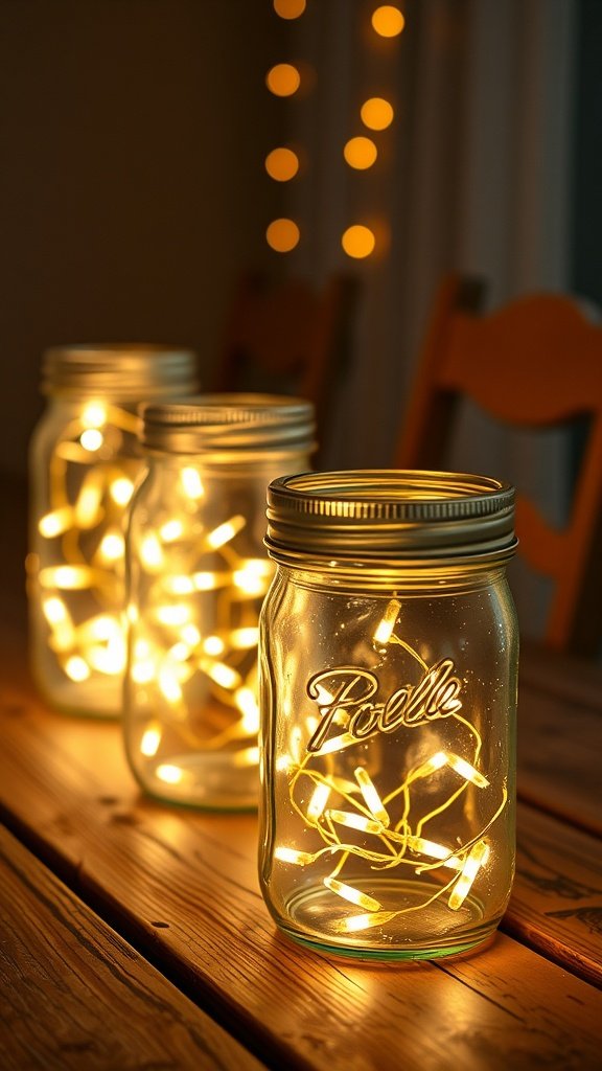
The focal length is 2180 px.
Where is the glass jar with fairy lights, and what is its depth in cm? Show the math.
Position in the image: (388, 710)
Edge pixels: (388, 958), (392, 471)
Apparent size = sqrt((392 - 388)^2 + (958 - 471)^2) = 487 px
True size: about 17.8 cm
Distance from the camera = focal length * true size / apparent size = 2180 * 17.8 / 487 = 79.7 cm
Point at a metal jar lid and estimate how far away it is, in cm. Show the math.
Position in the image: (388, 519)
Edge pixels: (268, 519), (512, 517)
Apparent size = sqrt((512 - 268)^2 + (519 - 517)^2) = 244 px
True size: about 8.5 cm
Distance from the camera = focal length * true size / apparent size = 2180 * 8.5 / 244 = 75.9 cm
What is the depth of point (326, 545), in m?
0.76
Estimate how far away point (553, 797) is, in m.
0.96
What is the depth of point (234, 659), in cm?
102.3
